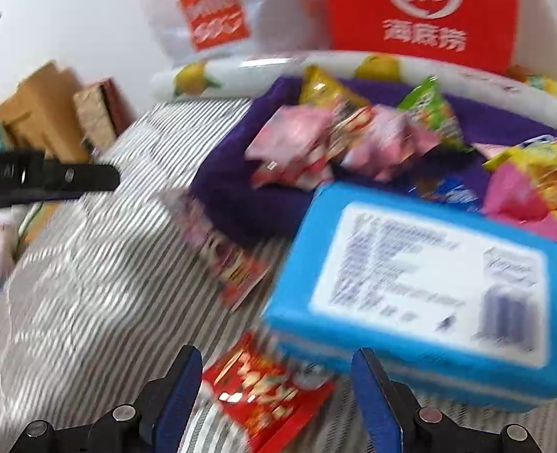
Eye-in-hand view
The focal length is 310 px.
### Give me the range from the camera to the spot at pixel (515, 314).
The spot at pixel (515, 314) is at a depth of 10.6 cm.

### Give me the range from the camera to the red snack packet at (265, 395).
The red snack packet at (265, 395) is at a depth of 13.6 cm.

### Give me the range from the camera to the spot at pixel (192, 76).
The spot at pixel (192, 76) is at a depth of 38.7 cm.

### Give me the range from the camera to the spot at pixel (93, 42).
The spot at pixel (93, 42) is at a depth of 56.8 cm.

